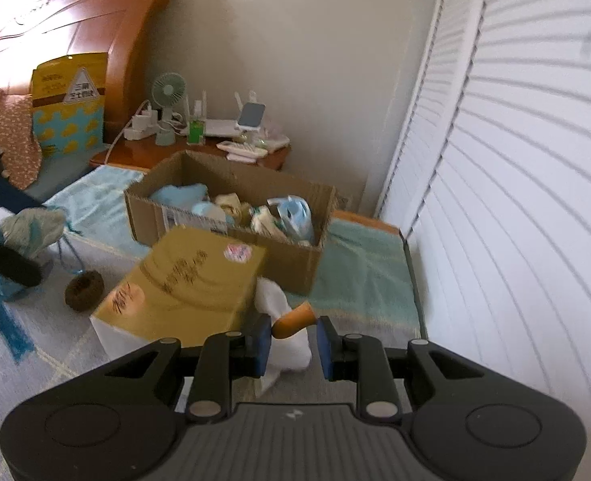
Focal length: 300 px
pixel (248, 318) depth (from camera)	0.237 meters.
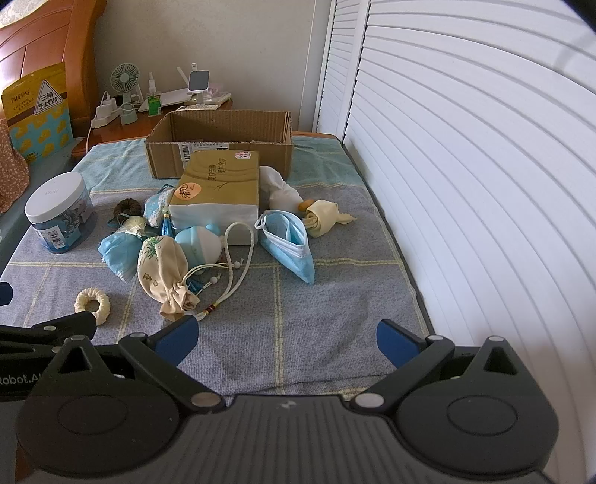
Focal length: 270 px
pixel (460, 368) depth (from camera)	0.075 meters.
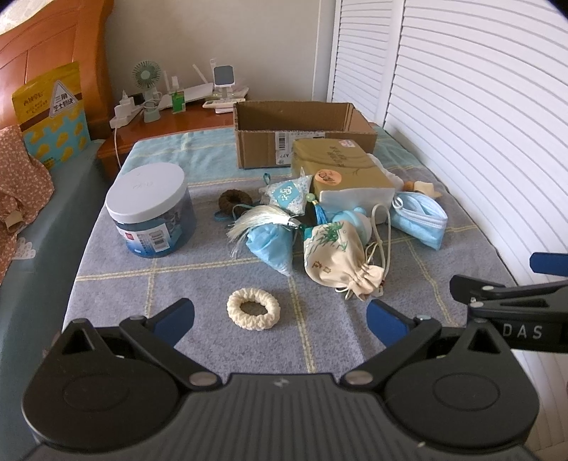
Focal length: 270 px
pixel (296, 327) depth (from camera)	0.229 meters.
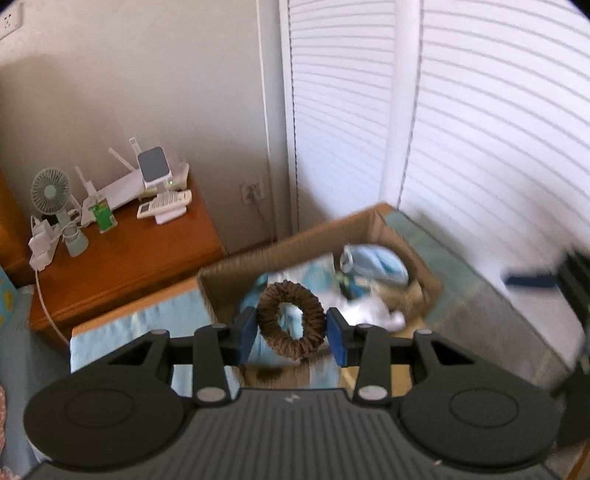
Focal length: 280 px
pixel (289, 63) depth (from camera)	0.655 meters.
